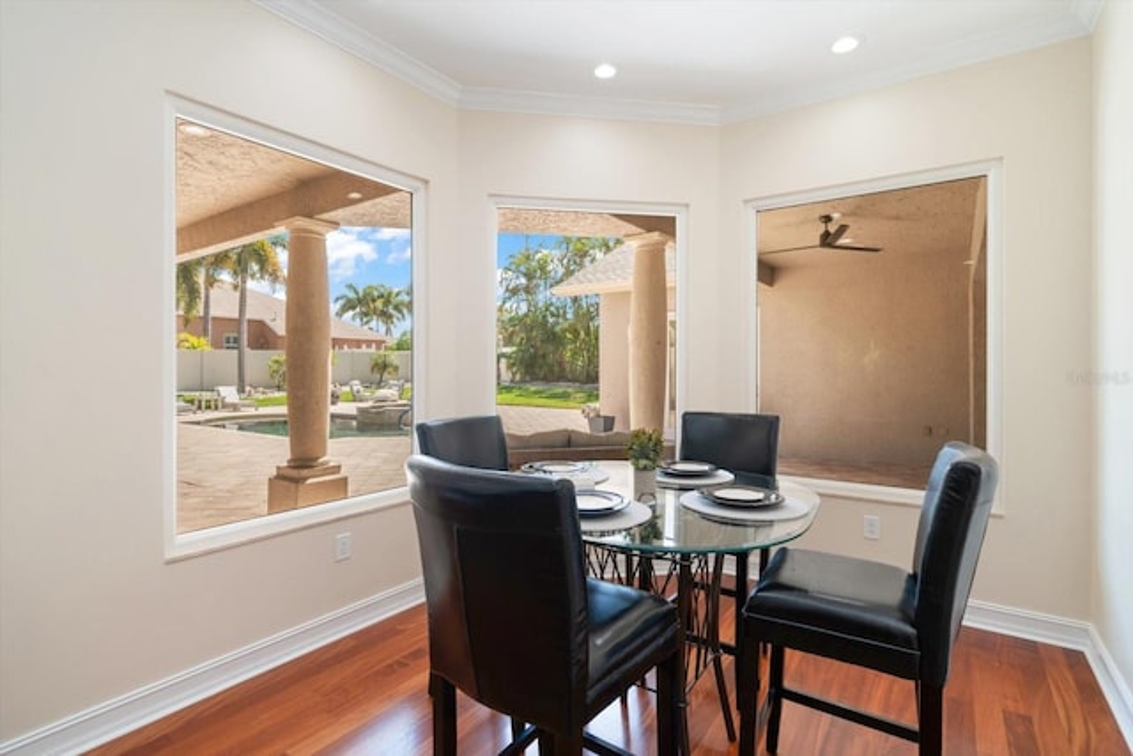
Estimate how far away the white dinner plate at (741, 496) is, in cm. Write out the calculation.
Edges: (700, 493), (783, 499)
Physical span ≈ 29.7 cm
Span in pixels = sqrt((783 - 700)^2 + (499 - 493)^2) = 83 px
Focal length ≈ 580 px
Distance = focal length * physical span / span in pixels = 580 * 29.7 / 83 = 207.5 cm
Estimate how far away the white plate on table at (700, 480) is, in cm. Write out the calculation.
Edges: (656, 480), (734, 479)
Physical span ≈ 32.4 cm
Span in pixels = sqrt((734 - 656)^2 + (480 - 479)^2) = 78 px
Distance = focal length * physical span / span in pixels = 580 * 32.4 / 78 = 240.9 cm
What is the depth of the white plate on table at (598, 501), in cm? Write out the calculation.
Edges: (576, 504), (628, 500)
Physical span ≈ 17.6 cm
Span in pixels = sqrt((628 - 576)^2 + (504 - 500)^2) = 52 px
Distance = focal length * physical span / span in pixels = 580 * 17.6 / 52 = 196.3 cm
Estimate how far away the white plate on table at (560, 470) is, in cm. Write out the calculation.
Edges: (520, 470), (607, 474)
Physical span ≈ 38.3 cm
Span in pixels = sqrt((607 - 520)^2 + (474 - 470)^2) = 87 px
Distance = focal length * physical span / span in pixels = 580 * 38.3 / 87 = 255.3 cm
